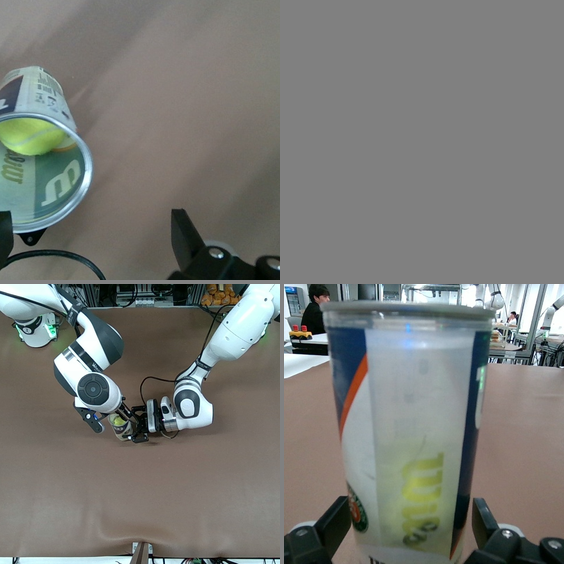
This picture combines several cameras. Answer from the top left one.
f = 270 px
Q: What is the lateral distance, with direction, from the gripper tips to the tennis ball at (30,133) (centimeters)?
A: left: 5.0
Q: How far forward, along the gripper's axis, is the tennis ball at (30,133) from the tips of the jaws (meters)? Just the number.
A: 0.049
